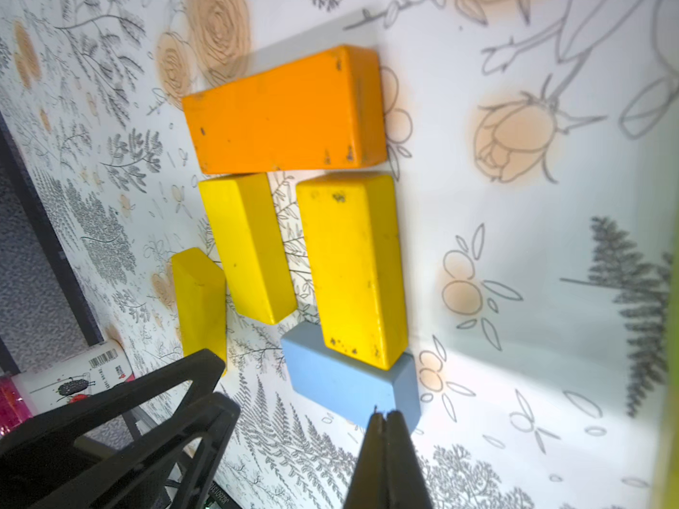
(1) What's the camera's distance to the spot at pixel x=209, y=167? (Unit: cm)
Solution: About 13.6cm from the camera.
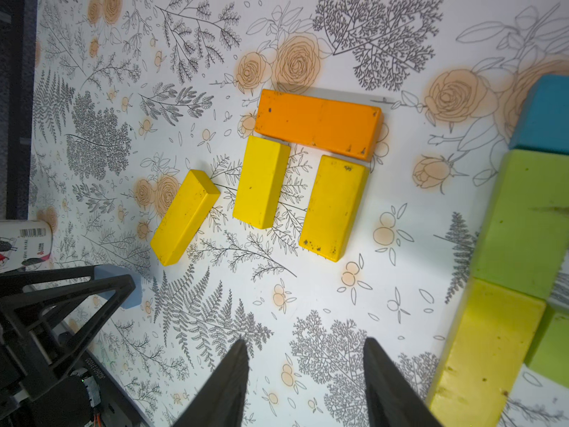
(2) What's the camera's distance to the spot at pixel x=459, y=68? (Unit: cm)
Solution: About 12.4cm from the camera.
